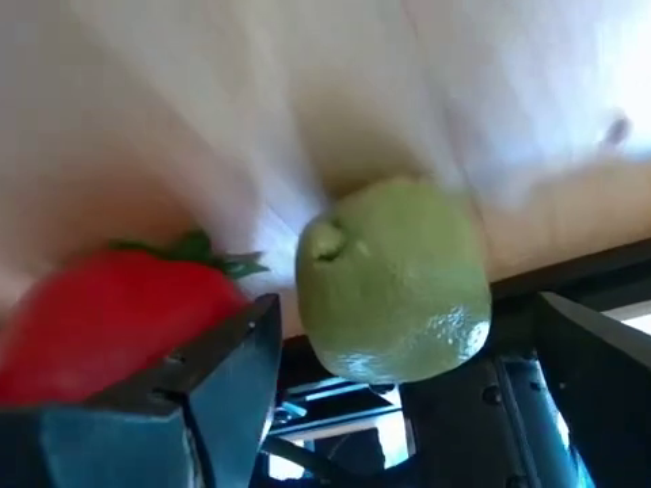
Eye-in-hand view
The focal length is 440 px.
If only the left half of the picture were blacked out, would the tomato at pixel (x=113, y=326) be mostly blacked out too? yes
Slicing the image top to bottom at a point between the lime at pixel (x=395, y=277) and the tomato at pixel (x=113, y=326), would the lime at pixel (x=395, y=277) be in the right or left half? right
